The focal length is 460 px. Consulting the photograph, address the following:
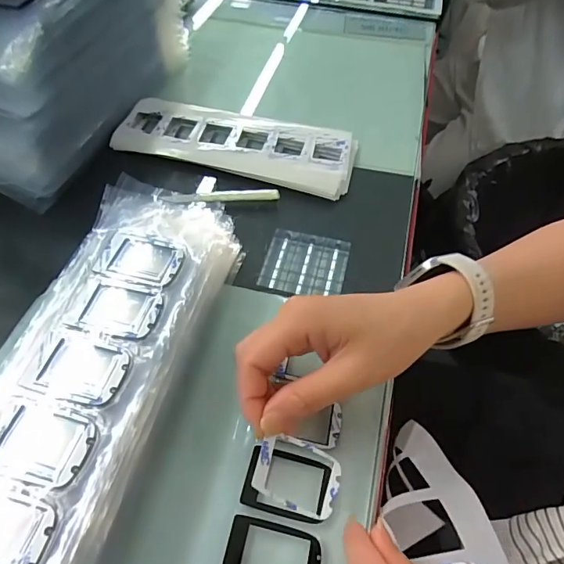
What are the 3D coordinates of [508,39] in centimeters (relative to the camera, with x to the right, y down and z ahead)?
(45.0, -48.3, 95.0)

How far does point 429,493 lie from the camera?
0.272 meters

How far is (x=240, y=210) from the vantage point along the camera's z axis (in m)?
0.424

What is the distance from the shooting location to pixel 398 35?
663mm

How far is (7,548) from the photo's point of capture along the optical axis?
0.184 m

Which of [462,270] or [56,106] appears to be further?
[56,106]

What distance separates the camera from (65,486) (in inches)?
7.91

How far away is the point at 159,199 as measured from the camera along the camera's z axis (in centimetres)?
32.4

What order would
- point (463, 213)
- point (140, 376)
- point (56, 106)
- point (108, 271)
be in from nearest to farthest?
1. point (140, 376)
2. point (108, 271)
3. point (56, 106)
4. point (463, 213)

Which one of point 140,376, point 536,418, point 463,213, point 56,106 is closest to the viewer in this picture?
point 140,376

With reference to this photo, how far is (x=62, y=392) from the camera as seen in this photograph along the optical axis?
0.230 m

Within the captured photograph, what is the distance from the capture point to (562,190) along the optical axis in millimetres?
924

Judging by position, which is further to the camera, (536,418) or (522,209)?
(522,209)

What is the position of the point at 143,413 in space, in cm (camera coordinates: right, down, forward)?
(-7.3, 6.9, 23.4)

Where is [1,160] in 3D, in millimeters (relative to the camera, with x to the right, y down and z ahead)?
(-235, -101, 376)

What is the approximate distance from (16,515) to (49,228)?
345 millimetres

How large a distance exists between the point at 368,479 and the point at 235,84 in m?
0.536

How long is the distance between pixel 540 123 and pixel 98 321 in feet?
3.639

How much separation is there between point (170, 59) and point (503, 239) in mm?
735

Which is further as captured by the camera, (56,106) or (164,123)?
(164,123)

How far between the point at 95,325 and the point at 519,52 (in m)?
1.044

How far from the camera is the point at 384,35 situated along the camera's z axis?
2.182 ft

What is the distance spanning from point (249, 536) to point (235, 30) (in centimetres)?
64.7
